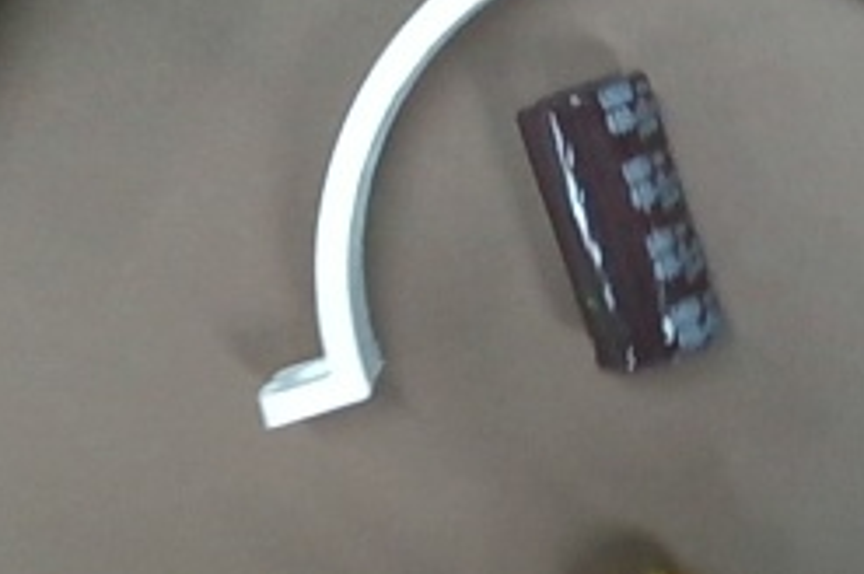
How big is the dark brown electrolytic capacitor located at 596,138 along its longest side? 6.0 centimeters
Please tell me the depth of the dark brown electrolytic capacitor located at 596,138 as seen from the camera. 28.4 centimeters
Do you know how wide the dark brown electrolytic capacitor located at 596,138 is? 2.8 centimeters
